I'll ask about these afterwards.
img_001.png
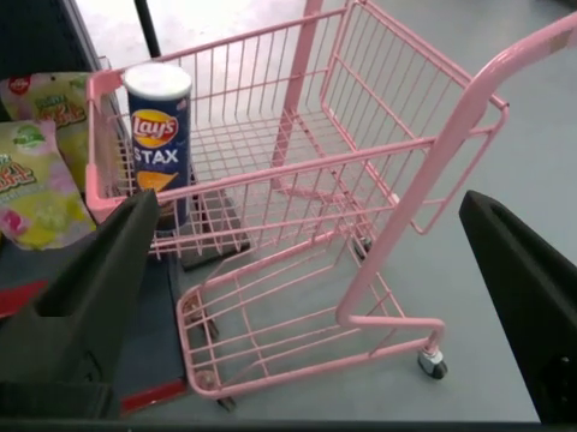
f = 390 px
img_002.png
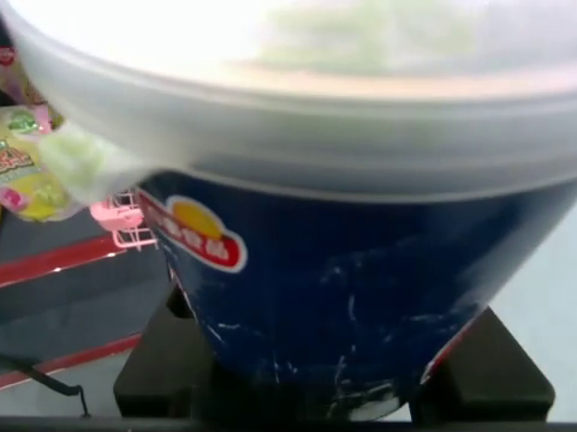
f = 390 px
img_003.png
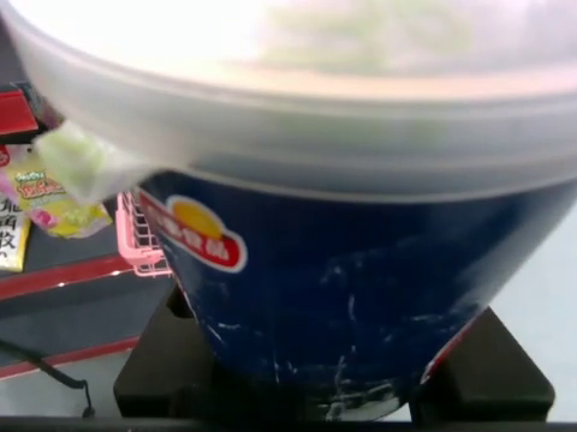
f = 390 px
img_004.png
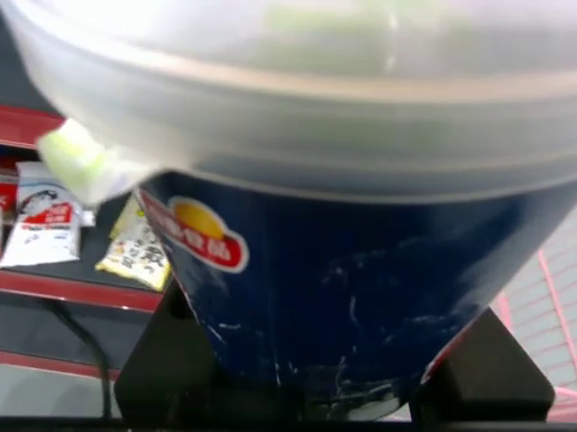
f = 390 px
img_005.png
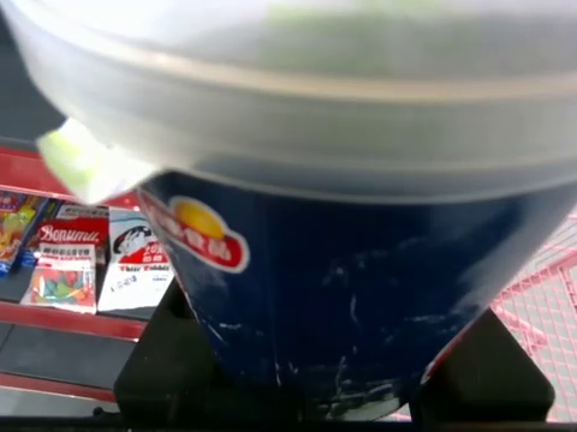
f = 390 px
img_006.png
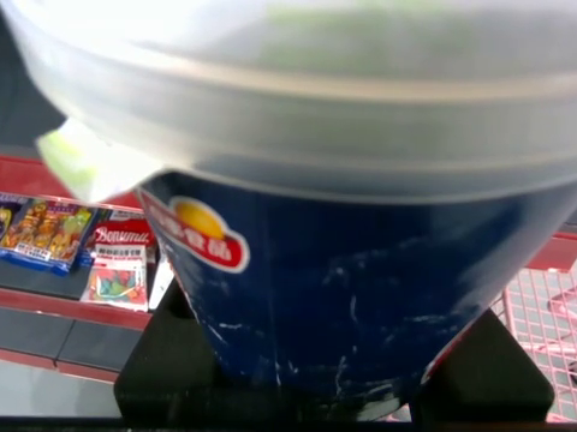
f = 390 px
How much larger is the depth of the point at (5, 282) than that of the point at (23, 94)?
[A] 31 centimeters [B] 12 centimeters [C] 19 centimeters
A
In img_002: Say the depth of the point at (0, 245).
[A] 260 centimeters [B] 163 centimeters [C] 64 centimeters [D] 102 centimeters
C
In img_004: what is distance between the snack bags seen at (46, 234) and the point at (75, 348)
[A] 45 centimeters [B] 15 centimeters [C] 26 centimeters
A
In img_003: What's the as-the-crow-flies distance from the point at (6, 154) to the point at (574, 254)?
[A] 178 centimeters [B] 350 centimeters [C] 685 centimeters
A
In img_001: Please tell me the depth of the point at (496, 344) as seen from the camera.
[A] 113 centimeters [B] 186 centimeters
A
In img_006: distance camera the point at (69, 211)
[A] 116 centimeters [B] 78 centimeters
B
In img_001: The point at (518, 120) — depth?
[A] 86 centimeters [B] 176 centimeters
B
